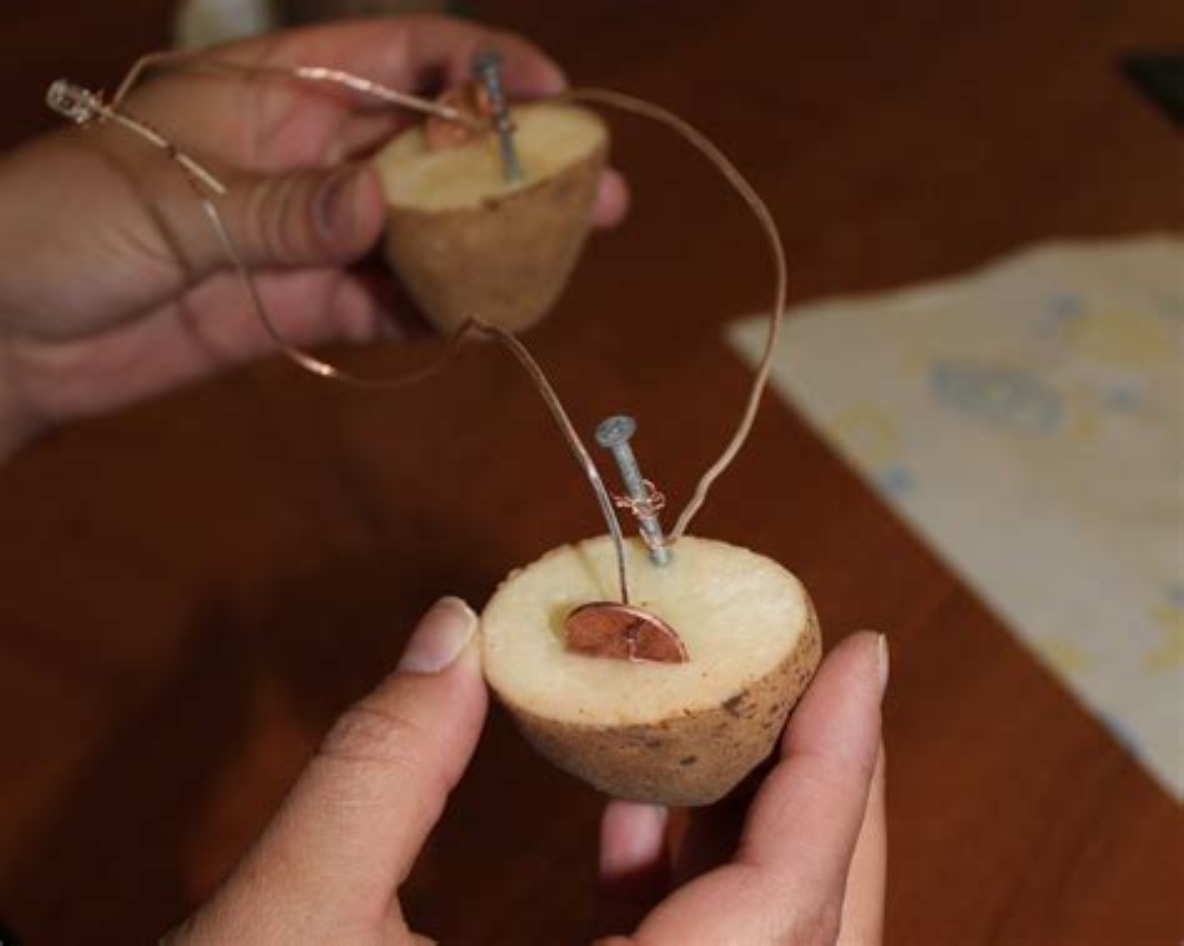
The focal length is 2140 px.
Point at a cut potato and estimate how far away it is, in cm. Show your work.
Location: (645, 697)
Edges: (485, 667), (815, 667)
Span in pixels = 815 - 485 = 330 px
Physical span ≈ 5.2 cm
Distance from the camera = focal length · physical span / span in pixels = 2140 · 5.2 / 330 = 33.7 cm
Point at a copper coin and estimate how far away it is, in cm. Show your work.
Location: (623, 635)
Edges: (565, 622), (685, 647)
Span in pixels = √((685 - 565)² + (647 - 622)²) = 123 px
Physical span ≈ 1.9 cm
Distance from the camera = focal length · physical span / span in pixels = 2140 · 1.9 / 123 = 33.1 cm
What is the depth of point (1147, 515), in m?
0.49
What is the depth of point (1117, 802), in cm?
42.0
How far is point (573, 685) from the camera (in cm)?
33.5
